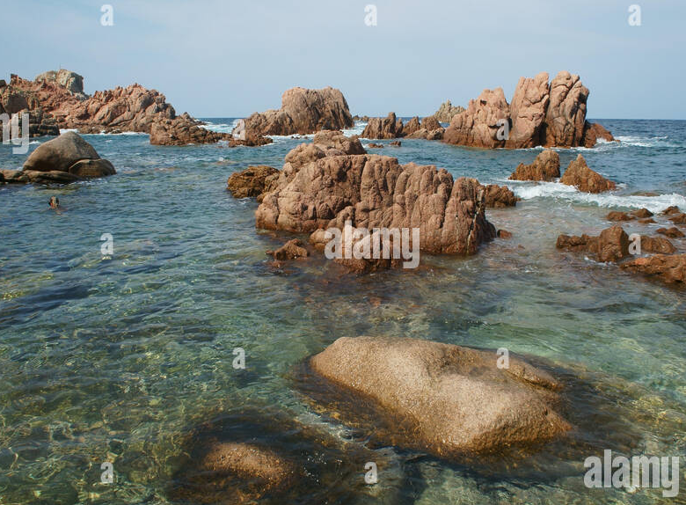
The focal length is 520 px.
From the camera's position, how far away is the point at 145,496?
235 inches

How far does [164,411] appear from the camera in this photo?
7793mm

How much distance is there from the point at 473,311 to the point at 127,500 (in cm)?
843

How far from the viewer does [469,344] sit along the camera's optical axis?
10.1 m

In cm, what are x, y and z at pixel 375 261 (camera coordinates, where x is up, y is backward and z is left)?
(-31, -1583, -102)

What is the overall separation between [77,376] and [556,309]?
10.2 m

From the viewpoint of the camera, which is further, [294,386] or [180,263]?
[180,263]

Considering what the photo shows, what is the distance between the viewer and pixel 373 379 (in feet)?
26.5

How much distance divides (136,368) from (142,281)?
5.62 m

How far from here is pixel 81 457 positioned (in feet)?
22.1

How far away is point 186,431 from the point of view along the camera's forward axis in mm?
7255

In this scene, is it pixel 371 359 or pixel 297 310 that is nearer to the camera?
pixel 371 359

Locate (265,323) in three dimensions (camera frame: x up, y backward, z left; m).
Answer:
(-1.57, -11.37, 1.67)

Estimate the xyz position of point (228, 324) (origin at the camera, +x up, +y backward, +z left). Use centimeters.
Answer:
(-158, -1133, 246)

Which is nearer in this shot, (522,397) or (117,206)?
(522,397)

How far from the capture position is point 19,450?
691cm

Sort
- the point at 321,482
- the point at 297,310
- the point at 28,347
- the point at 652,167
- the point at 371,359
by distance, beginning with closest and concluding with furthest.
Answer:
1. the point at 321,482
2. the point at 371,359
3. the point at 28,347
4. the point at 297,310
5. the point at 652,167

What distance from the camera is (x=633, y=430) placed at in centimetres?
702

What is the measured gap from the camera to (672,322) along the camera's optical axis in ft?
36.9

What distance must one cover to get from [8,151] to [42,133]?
75.5ft

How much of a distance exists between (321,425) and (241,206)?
2139cm

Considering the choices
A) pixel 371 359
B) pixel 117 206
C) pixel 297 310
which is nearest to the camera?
pixel 371 359

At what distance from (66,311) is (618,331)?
40.2 ft
